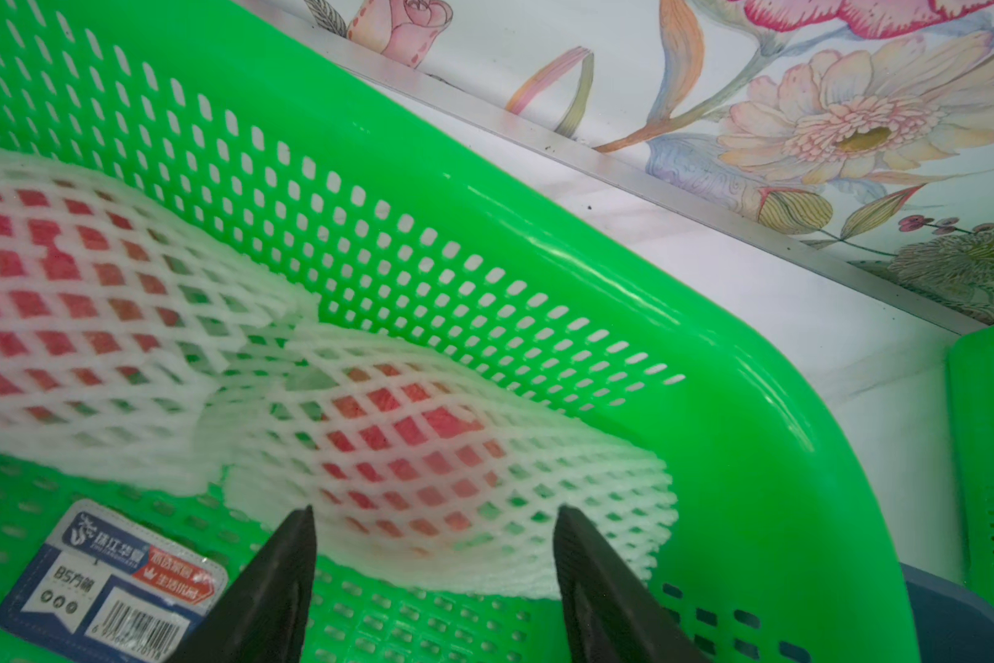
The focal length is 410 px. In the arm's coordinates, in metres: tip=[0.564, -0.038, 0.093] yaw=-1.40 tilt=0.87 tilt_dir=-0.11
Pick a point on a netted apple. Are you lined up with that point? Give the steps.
Netted apple: pixel (401, 439)
Where the gripper would land, going straight down: (416, 523)
Gap right in the picture ~ -0.007 m
Gap up in the picture ~ 0.019 m
Picture right, in the arm's axes = (cos(yaw), sin(yaw)) = (cos(-1.40), sin(-1.40)) = (0.170, -0.985)
Picture up, in the arm's axes = (-sin(yaw), cos(yaw)) = (0.985, 0.170)
Move = gap right * picture right + gap up * picture up = -0.007 * (0.170, -0.985) + 0.019 * (0.985, 0.170) = (0.018, 0.010) m
Goal = tip + move = (0.564, -0.038) + (0.018, 0.010) = (0.582, -0.028) m
Distance to move = sqrt(0.018**2 + 0.010**2) = 0.021 m
Lined up (within 0.02 m)? 0.021 >= 0.02, so no
